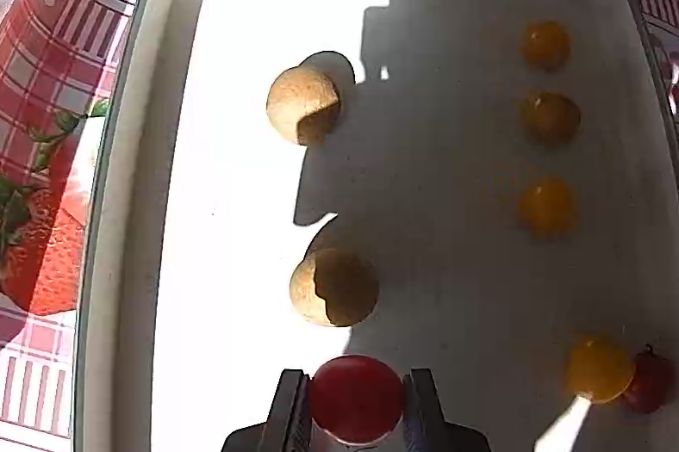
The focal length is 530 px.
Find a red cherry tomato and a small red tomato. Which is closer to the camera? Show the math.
Red cherry tomato: at (357, 398), depth ≈ 11.2 cm
Small red tomato: at (651, 382), depth ≈ 17.1 cm
Comparison: 11.2 < 17.1
Closer: red cherry tomato
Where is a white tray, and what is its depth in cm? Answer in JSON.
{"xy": [128, 144], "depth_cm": 18.2}
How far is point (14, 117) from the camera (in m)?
0.162
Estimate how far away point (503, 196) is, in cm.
19.8
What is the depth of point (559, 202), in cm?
18.4
